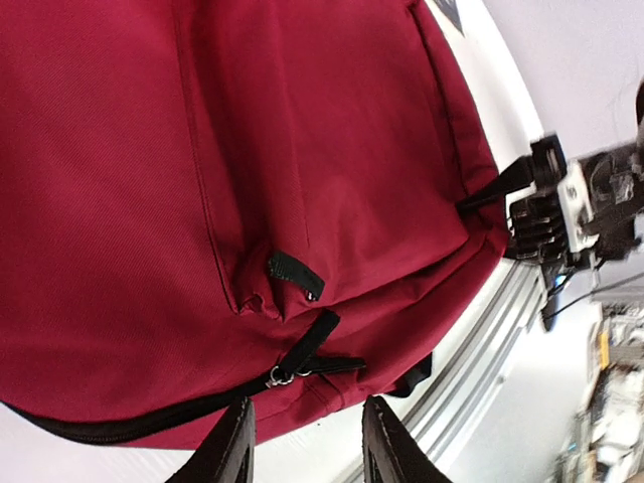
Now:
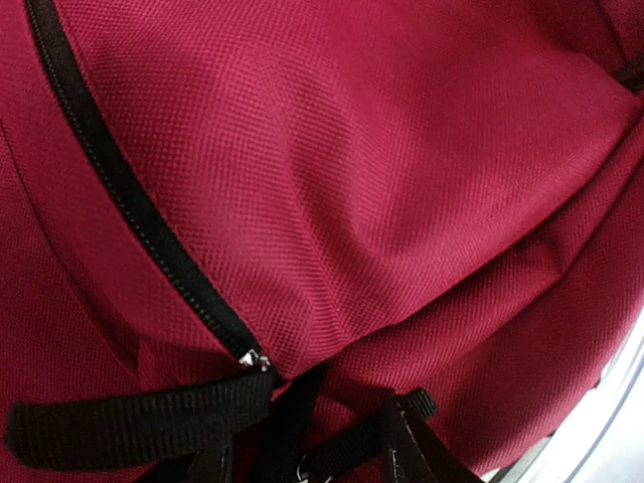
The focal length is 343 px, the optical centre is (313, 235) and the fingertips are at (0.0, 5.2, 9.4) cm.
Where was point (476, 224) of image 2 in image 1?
[394, 262]
